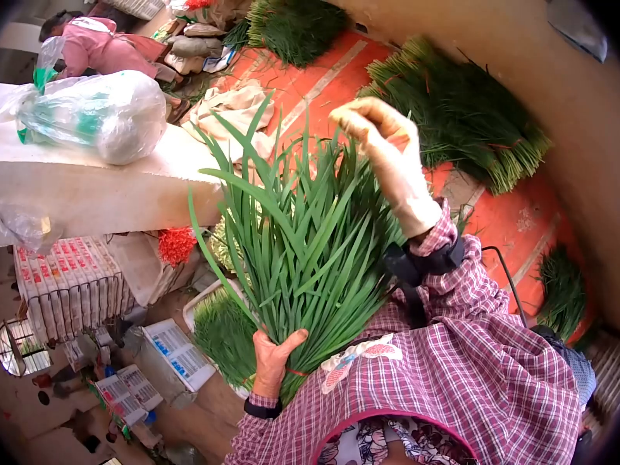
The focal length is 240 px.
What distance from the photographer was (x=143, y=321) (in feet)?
6.393

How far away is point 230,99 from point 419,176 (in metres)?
1.390

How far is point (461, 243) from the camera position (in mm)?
242

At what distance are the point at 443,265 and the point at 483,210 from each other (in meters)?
1.164

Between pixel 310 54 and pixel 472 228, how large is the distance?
1.369 m

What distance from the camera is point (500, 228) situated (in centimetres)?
105.8

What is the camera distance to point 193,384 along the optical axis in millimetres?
1321

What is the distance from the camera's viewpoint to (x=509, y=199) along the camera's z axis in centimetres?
101.3

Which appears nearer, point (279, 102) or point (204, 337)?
point (204, 337)

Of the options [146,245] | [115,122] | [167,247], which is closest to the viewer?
[115,122]

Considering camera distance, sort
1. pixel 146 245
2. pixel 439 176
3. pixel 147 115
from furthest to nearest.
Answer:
pixel 146 245
pixel 439 176
pixel 147 115

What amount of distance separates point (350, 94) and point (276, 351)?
1.439m

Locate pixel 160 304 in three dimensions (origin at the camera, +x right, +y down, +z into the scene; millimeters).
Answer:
(-1305, 631, 1722)

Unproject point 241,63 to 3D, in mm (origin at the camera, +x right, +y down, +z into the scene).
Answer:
(-488, -1240, 1366)

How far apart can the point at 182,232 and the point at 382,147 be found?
0.997 m

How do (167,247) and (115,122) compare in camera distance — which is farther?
(167,247)

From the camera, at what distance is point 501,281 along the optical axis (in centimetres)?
106.7

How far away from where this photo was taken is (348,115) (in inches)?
7.98

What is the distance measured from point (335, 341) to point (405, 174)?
0.282 m

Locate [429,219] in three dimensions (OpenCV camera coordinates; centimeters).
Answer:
(12.2, -1.3, 22.0)

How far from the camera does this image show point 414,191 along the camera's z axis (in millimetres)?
211

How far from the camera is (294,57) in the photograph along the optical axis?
1195 millimetres
